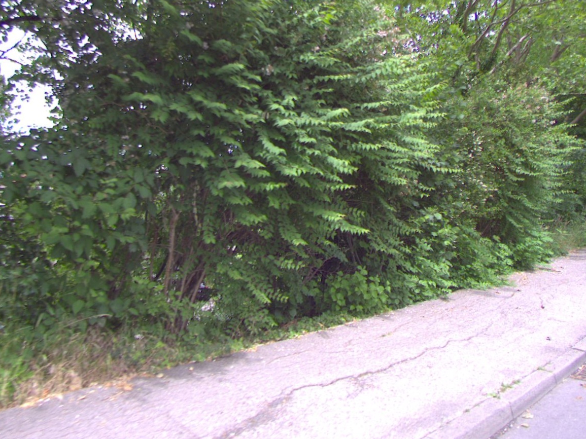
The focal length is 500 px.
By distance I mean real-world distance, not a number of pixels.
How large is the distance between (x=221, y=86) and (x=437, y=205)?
4.83m

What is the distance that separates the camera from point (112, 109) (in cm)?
402

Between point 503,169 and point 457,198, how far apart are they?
1395 mm

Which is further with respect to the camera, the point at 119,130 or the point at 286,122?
the point at 286,122

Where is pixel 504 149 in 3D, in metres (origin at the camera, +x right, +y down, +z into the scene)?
(3.54, -1.16, 9.07)

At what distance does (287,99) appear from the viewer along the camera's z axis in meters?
4.35

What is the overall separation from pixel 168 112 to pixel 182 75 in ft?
2.49

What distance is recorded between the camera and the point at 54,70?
148 inches

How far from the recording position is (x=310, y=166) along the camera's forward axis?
199 inches

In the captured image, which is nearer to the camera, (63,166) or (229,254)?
(63,166)

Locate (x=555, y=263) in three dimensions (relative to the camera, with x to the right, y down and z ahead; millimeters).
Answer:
(5160, 823, 10859)

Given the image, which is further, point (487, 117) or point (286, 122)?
point (487, 117)

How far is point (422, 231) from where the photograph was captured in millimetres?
7908

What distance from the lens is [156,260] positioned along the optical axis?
19.7 ft

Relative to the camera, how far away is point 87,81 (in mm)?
4270

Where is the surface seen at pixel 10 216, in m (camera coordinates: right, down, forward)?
(-2.26, -0.02, 3.78)

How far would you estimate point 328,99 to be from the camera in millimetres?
5146

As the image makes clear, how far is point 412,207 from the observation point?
26.7 ft

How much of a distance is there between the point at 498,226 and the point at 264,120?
7.64 meters

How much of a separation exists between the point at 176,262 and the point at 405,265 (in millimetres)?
3321

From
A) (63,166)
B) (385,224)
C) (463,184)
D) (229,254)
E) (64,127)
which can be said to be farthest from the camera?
(463,184)

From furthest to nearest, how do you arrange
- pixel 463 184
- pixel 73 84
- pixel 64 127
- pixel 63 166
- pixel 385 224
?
pixel 463 184, pixel 385 224, pixel 73 84, pixel 64 127, pixel 63 166

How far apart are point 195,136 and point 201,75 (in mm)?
517
